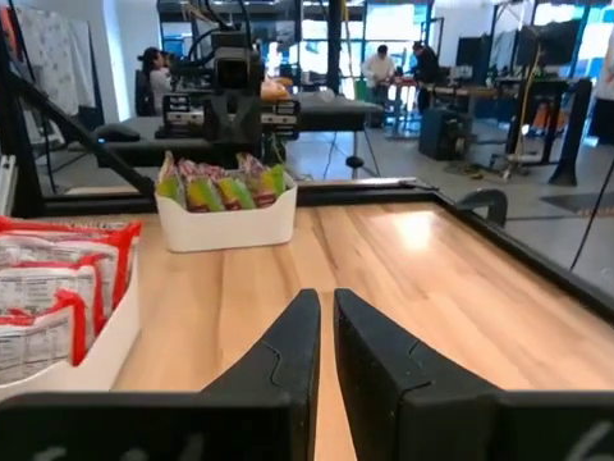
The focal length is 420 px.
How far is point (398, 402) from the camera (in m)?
0.06
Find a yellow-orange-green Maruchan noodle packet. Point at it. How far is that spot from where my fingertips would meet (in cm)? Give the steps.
Where the fingertips would meet: at (329, 304), depth ≈ 10.9 cm
Yellow-orange-green Maruchan noodle packet: at (237, 199), depth ≈ 56.0 cm
Ahead = object depth − fingertip depth = 56.0 − 10.9 = 45.1 cm
Right of the fingertips ≈ -8.0 cm
Down from the fingertips ≈ -6.5 cm
Straight-line distance = √(ahead² + right² + down²) = √(45.1² + (-8.0)² + (-6.5)²) = 46.3 cm
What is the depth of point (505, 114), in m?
4.42
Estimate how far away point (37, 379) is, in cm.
22.9
